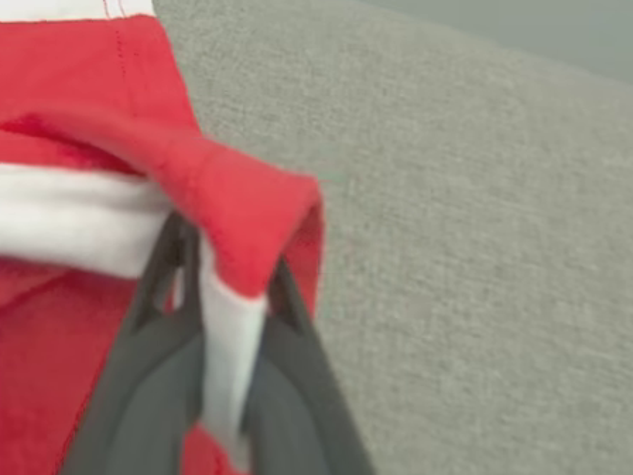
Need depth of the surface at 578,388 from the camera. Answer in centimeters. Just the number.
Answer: 19.3
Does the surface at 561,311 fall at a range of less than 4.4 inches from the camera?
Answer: Nope
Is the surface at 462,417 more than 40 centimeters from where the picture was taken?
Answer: Nope
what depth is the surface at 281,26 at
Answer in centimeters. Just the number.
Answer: 25.1
